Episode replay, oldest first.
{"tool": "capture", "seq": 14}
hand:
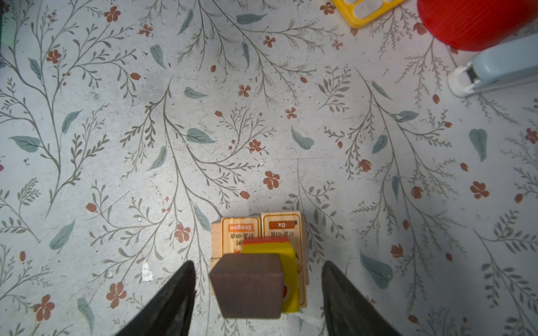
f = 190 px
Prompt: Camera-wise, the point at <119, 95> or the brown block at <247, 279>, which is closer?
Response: The brown block at <247, 279>

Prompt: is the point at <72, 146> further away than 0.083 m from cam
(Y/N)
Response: Y

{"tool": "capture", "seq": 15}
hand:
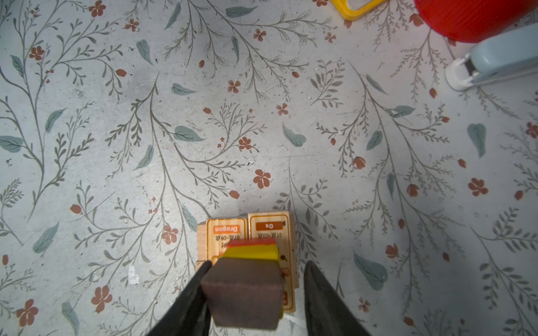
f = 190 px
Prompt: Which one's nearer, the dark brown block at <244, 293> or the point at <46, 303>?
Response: The dark brown block at <244, 293>

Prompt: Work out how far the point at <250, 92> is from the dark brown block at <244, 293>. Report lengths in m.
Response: 0.167 m

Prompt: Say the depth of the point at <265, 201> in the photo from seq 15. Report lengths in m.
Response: 0.175 m

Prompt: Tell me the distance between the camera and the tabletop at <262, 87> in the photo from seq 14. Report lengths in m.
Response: 0.202 m

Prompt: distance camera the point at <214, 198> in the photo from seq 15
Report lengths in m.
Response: 0.176 m

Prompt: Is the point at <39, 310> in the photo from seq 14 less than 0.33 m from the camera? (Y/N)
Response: Y

